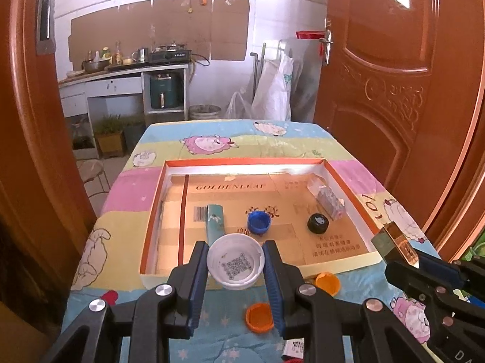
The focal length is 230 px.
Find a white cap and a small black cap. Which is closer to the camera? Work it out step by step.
White cap: at (235, 259), depth: about 11.4 cm
Small black cap: at (318, 221), depth: about 29.3 cm
Depths: 11.4 < 29.3
Closer: white cap
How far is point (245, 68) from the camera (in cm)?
190.1
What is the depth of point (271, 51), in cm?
184.9
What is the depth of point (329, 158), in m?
0.495
